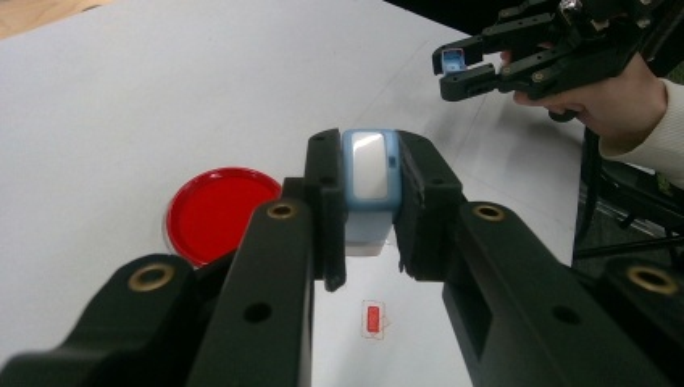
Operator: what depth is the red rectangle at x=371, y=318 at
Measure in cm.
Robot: Approx. 20.9 cm.
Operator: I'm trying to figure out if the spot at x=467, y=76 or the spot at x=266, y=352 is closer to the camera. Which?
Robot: The spot at x=266, y=352.
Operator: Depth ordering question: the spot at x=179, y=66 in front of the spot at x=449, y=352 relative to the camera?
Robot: No.
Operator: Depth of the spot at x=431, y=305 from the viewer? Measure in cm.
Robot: Approx. 22.0 cm.
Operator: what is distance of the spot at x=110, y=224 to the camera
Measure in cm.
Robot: Approx. 21.6 cm.
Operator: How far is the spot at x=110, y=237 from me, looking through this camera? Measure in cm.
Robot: Approx. 21.1 cm.
